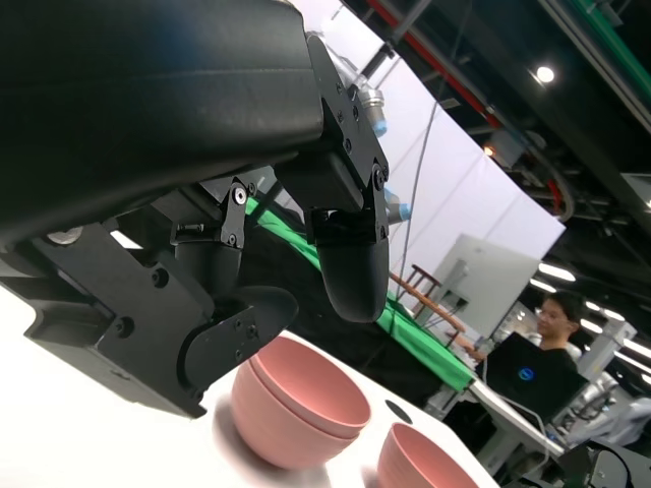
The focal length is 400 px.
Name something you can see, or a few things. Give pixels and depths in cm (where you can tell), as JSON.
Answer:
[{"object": "person", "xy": [554, 325]}, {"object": "single bowl", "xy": [427, 460], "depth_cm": 44.9}]

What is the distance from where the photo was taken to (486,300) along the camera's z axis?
170.1 centimetres

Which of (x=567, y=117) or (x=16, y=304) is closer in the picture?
(x=16, y=304)

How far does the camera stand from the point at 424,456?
1.473 feet

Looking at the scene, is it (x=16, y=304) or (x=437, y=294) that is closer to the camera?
(x=16, y=304)

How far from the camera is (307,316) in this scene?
1.050 m

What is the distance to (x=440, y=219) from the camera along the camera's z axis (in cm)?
263.7

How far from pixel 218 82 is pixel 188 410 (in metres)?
0.073

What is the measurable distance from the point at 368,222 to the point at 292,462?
0.245m

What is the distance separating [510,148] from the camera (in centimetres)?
393.0

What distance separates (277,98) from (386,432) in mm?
575

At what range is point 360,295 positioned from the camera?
143mm

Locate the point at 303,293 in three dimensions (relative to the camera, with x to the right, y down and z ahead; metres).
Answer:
(-0.071, 0.126, 1.038)

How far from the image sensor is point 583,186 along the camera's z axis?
12.438 feet

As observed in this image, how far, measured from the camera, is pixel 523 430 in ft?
4.367

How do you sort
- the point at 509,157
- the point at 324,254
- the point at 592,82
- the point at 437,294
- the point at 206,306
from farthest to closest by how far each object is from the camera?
the point at 509,157 > the point at 592,82 > the point at 437,294 > the point at 324,254 > the point at 206,306

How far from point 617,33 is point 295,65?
11.243 ft

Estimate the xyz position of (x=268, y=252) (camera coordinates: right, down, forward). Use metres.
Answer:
(-0.156, 0.021, 0.999)
